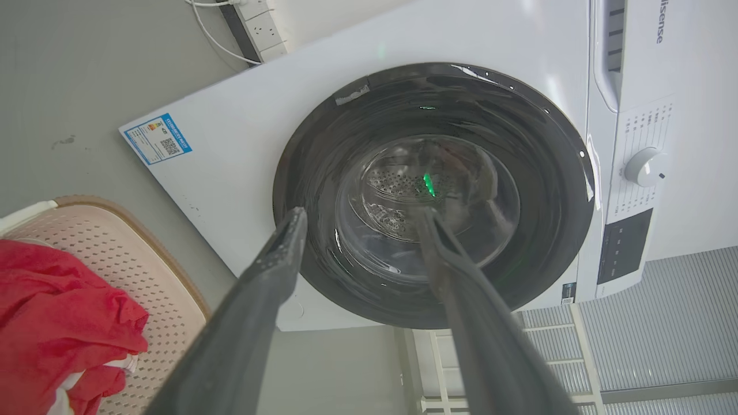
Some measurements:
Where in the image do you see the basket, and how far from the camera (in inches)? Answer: (144,253), 15.1 inches
